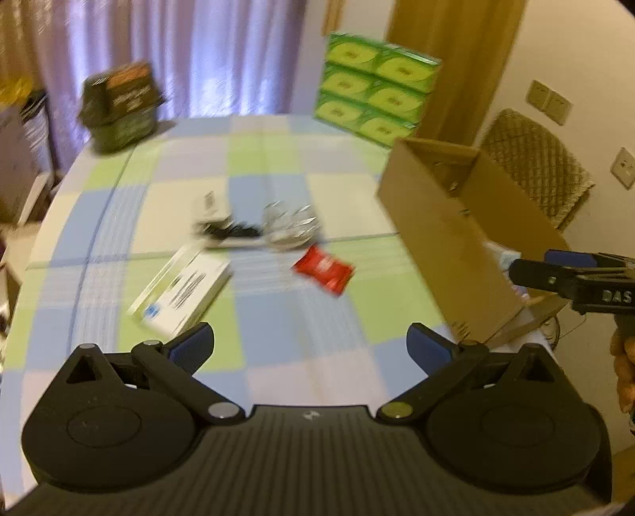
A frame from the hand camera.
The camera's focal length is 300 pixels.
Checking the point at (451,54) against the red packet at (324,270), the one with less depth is the red packet at (324,270).
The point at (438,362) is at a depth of 10.2 centimeters.
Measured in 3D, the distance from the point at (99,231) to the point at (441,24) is 94.0 centimeters.
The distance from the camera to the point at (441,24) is 58.5 centimeters.
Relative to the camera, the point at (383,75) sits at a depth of 56.9 centimeters.
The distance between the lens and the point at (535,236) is 39.4 centimeters.
